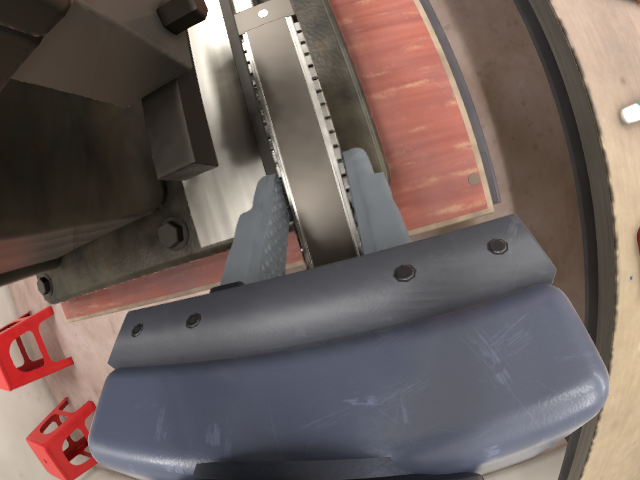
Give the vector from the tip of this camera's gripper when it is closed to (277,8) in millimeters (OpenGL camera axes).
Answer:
(-20, 90, 22)

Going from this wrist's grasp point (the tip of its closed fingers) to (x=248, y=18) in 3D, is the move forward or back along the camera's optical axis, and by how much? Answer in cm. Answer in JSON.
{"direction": "back", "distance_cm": 1.9}

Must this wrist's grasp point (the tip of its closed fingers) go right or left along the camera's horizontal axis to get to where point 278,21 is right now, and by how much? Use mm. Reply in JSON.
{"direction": "left", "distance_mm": 18}

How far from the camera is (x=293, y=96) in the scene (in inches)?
5.34

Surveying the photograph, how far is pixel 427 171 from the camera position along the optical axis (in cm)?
22.6

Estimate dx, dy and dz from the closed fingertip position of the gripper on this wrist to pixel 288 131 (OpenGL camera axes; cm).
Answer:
(-1.2, 2.0, 1.4)

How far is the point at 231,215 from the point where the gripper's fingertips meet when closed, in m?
0.073

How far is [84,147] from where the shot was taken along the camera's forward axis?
0.534 feet

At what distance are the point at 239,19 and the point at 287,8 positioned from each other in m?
0.026

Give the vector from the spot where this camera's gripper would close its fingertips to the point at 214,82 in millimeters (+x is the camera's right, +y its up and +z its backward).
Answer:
(-69, 77, -34)

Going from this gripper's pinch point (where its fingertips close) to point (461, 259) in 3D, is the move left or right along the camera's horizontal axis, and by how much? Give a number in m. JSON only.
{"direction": "right", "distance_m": 0.031}

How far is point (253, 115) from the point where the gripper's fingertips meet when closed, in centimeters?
6.4

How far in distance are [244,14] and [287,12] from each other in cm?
2.4

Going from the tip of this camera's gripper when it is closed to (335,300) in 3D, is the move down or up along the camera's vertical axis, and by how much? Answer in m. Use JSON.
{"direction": "down", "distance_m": 0.042}

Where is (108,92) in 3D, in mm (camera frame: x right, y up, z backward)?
(-90, 63, -102)

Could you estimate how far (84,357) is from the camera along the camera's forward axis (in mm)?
1265

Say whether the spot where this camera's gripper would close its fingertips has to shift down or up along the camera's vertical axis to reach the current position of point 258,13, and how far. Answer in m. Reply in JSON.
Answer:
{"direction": "up", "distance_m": 0.088}

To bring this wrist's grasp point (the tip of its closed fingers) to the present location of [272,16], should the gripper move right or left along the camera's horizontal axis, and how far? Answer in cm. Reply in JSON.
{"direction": "left", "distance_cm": 2.2}

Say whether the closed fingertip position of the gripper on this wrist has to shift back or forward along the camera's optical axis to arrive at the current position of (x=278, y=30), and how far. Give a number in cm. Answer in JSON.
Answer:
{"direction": "back", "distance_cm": 2.2}
